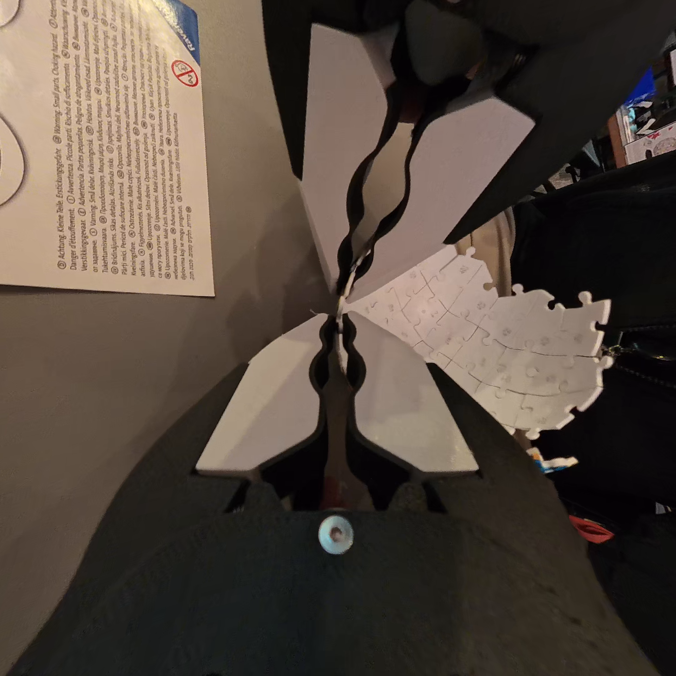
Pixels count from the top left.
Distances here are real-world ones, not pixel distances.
As the crow flies, the spot at pixel <125, 125> to the spot at pixel <141, 345> is 3.8 in.
The depth of the spot at pixel <547, 343> is 6.1 in.
Relative to the camera, the spot at pixel <293, 47> sits at a depth of 3.0 in.
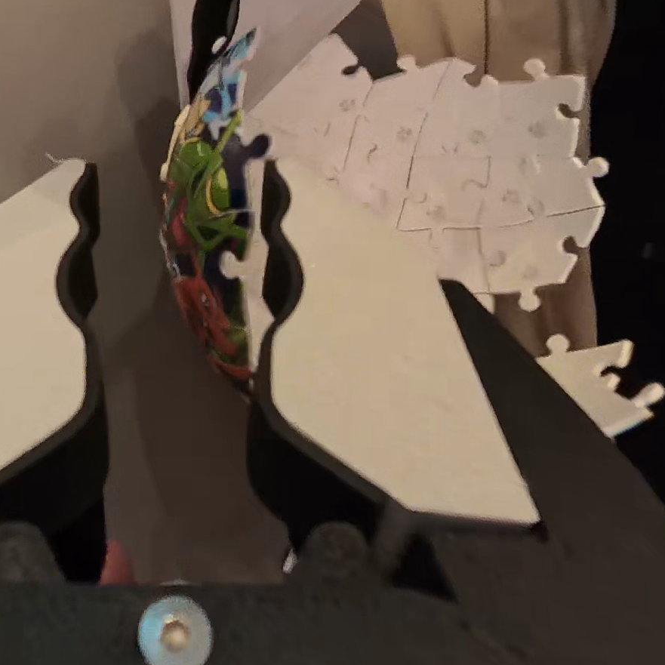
As the crow flies, the spot at pixel <586, 25> to the spot at pixel <138, 287> is 11.0 in.
The depth of the spot at pixel <531, 512> is 2.9 in.
Relative to the camera, the spot at pixel <138, 287> sits at a depth of 7.7 in.
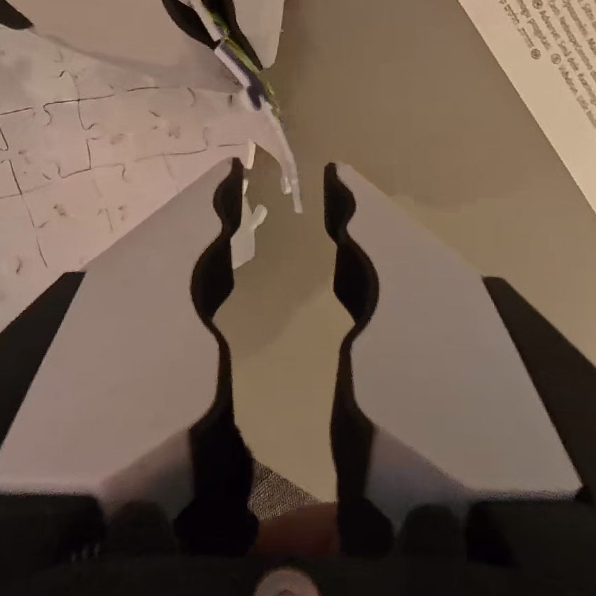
As the crow flies, the spot at pixel <105, 361> to the spot at pixel <560, 167> is 5.9 in.
The depth of the spot at pixel <370, 123> is 6.9 in.
Relative to the camera, the spot at pixel <560, 167> sits at a depth of 6.7 in.
